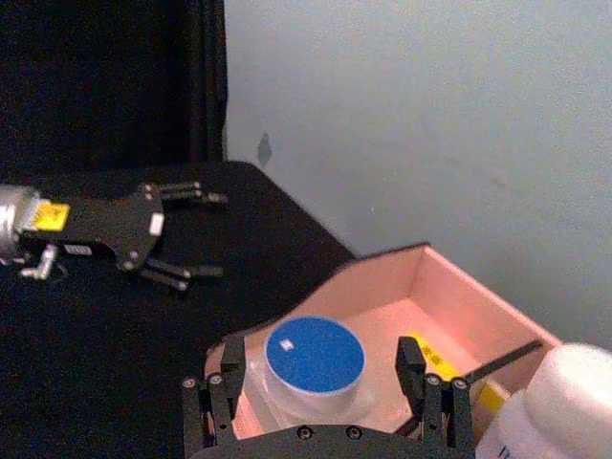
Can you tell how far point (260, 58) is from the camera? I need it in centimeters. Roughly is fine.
Roughly 70cm from the viewpoint.

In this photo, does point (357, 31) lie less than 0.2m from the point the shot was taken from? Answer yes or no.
no

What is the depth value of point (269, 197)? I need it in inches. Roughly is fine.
Depth: 27in.

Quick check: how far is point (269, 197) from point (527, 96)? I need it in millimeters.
Roughly 455mm in a straight line.

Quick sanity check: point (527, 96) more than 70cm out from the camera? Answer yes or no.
no

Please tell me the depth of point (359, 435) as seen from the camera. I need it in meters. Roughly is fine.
Approximately 0.10m.

